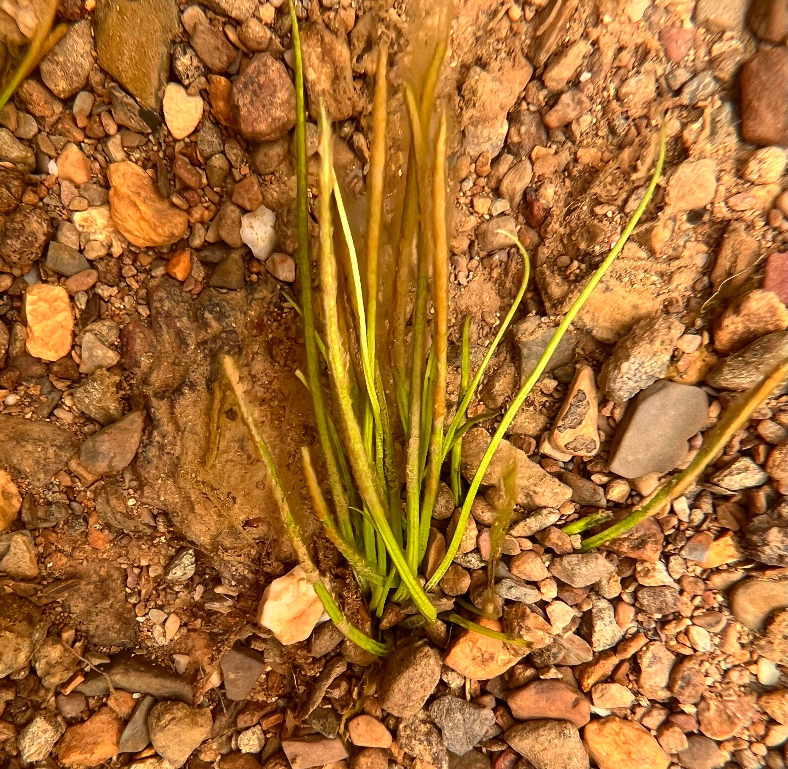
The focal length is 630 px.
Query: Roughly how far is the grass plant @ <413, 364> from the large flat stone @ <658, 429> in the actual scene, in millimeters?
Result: Around 48 millimeters, point to point.
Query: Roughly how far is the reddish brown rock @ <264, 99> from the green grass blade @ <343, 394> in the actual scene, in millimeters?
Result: Around 64 millimeters, point to point.
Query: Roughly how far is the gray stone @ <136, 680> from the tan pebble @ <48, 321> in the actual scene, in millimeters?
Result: Around 75 millimeters, point to point.
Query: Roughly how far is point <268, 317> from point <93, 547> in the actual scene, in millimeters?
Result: Around 61 millimeters, point to point.
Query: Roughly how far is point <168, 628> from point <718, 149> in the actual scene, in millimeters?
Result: Around 143 millimeters, point to point.
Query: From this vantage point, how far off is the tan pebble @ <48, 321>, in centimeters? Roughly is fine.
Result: Close to 13 centimeters.
